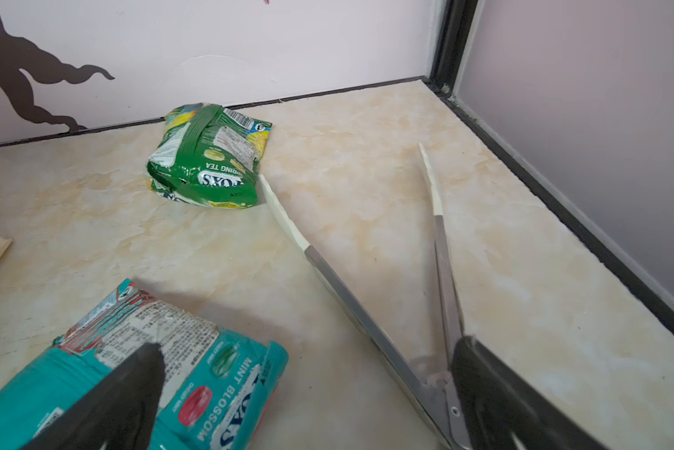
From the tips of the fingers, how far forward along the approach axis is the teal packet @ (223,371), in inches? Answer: 1.8
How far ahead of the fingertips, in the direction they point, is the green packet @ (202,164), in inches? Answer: 7.4
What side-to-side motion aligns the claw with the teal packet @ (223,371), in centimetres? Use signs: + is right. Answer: -5.0
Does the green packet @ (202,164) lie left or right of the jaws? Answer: left
